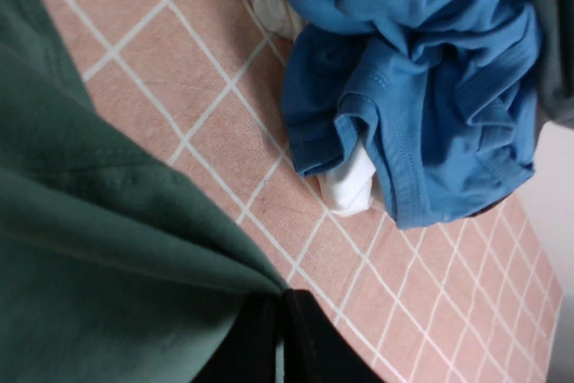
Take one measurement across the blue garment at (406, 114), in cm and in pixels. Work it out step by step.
Actual span ≈ 13.2 cm
Endpoints: (283, 114), (534, 114)
Span in pixels = 534 - 283 = 251 px
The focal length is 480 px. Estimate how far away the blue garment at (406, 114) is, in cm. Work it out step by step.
Distance from the camera = focal length × actual span / span in pixels = 480 × 13.2 / 251 = 25.2 cm
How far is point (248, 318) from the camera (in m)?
0.098
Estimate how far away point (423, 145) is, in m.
0.266
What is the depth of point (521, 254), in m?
0.536
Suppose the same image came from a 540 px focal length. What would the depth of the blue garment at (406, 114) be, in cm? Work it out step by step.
Distance from the camera = focal length × actual span / span in pixels = 540 × 13.2 / 251 = 28.4 cm
